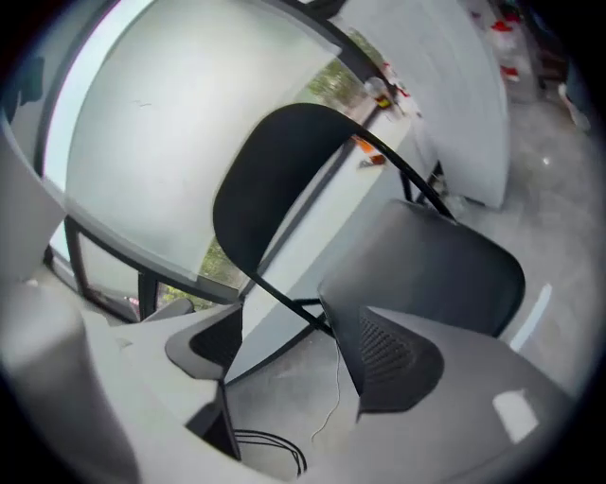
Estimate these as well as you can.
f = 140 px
Could you estimate how far the spot at pixel column 344, row 161 is from the camera?
A: 23 cm
B: 39 cm
C: 68 cm
=> C: 68 cm
How far off is the spot at pixel column 182, row 188 from whoever took this picture?
A: 30 cm
B: 56 cm
C: 205 cm
D: 107 cm
=> B: 56 cm
For the spot at pixel column 363, row 164 and the spot at pixel column 276, row 340, whose distance to the camera is larger?
A: the spot at pixel column 363, row 164
B: the spot at pixel column 276, row 340
=> B: the spot at pixel column 276, row 340
How far does the spot at pixel column 204, row 205 lie from the point of view of this shot?
A: 43 cm
B: 29 cm
C: 64 cm
=> C: 64 cm
What is the distance between the spot at pixel column 217, row 159 and the spot at pixel column 182, row 188, measured point to point?
A: 23 cm
B: 46 cm
=> A: 23 cm
how far away is the spot at pixel column 294, row 241 from the camera in this shot
A: 7 cm
B: 33 cm
C: 15 cm
D: 72 cm
=> D: 72 cm
Along the viewing direction, how far away is the spot at pixel column 217, row 159?
A: 38 cm
B: 56 cm
C: 82 cm
=> B: 56 cm
